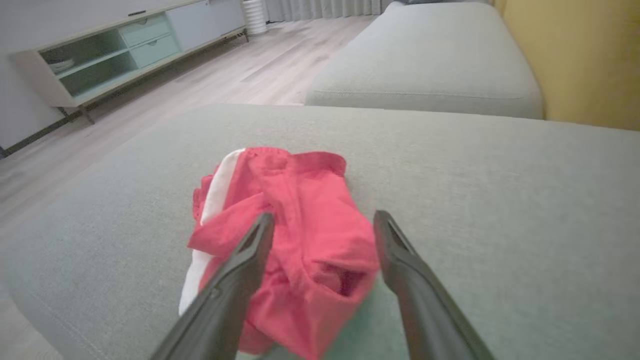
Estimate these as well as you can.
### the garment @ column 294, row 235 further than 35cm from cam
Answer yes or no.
no

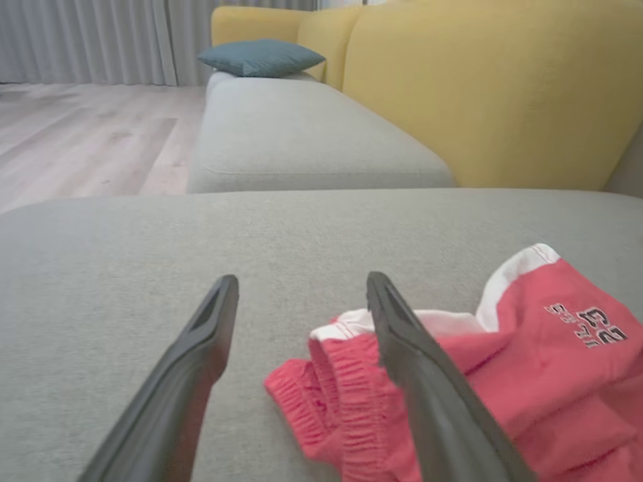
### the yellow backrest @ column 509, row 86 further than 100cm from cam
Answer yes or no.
no

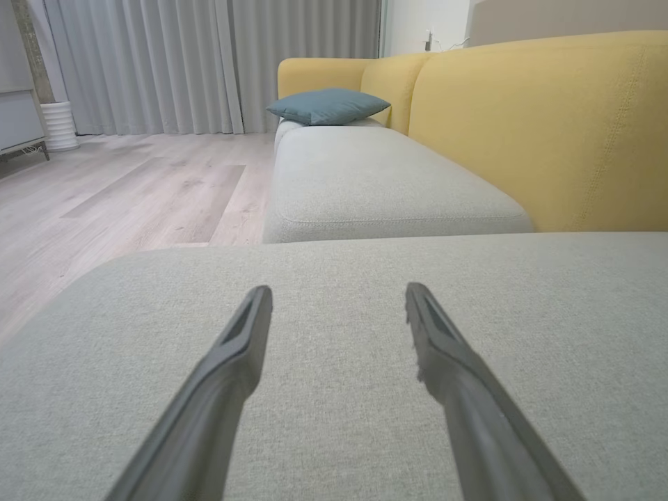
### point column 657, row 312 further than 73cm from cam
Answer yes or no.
no

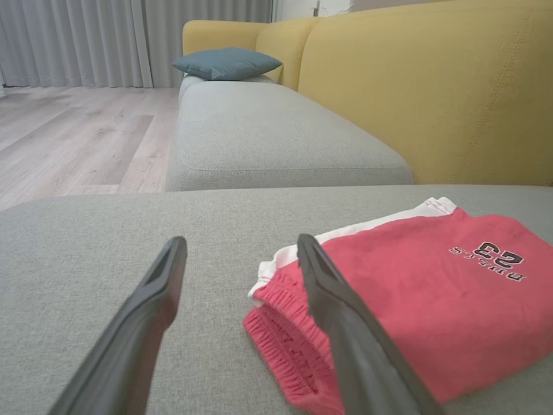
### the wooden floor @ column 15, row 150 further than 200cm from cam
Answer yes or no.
no

